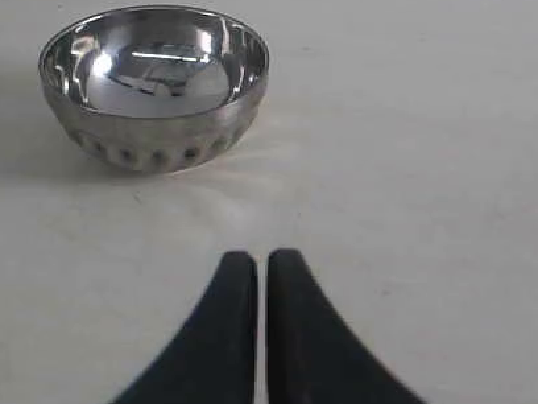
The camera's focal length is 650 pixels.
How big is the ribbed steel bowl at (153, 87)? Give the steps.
True size ≈ 12.6 cm
Opposite edges: (42, 89), (267, 89)
Apparent size = 267 - 42 = 225 px
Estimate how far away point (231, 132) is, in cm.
37.5
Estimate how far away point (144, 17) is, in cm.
43.9
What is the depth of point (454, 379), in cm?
29.9
